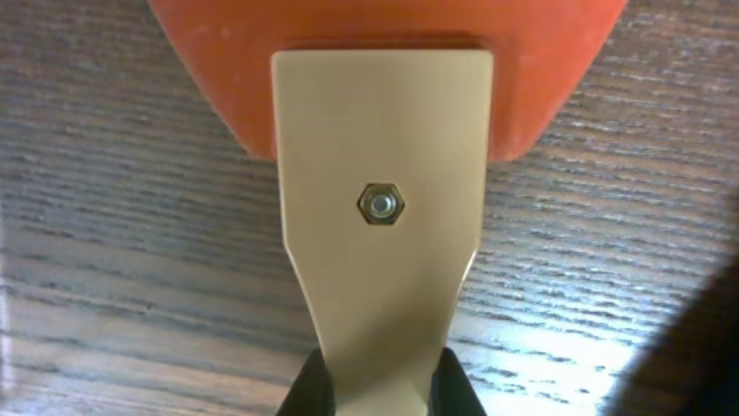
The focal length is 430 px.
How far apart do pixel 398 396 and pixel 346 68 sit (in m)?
0.062

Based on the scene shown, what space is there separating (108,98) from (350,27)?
0.055 m

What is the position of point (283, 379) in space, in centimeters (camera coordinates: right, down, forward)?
(-2.1, 4.1, 10.4)

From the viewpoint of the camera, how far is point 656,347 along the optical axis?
94mm

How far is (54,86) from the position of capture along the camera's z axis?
0.089 meters

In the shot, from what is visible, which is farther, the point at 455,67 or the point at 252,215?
the point at 252,215

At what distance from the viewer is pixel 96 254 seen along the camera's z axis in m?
0.099

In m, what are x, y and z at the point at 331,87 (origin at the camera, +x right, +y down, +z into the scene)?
(-0.006, -0.019, 0.068)

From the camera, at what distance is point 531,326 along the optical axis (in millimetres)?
95

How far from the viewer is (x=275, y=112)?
0.070 meters

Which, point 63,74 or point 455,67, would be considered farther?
point 63,74

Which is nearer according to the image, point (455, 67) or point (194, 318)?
point (455, 67)

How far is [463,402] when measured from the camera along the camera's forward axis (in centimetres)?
6.7

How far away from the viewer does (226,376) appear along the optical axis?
105 mm

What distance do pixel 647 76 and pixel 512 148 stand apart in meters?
0.031

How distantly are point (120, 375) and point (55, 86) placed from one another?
69 millimetres

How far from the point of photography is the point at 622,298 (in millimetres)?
92

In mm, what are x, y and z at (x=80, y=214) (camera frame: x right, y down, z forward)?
(-64, 1, 96)

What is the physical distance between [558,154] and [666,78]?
0.024 metres

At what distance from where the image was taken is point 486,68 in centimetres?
6.7

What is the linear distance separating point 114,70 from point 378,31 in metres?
0.056
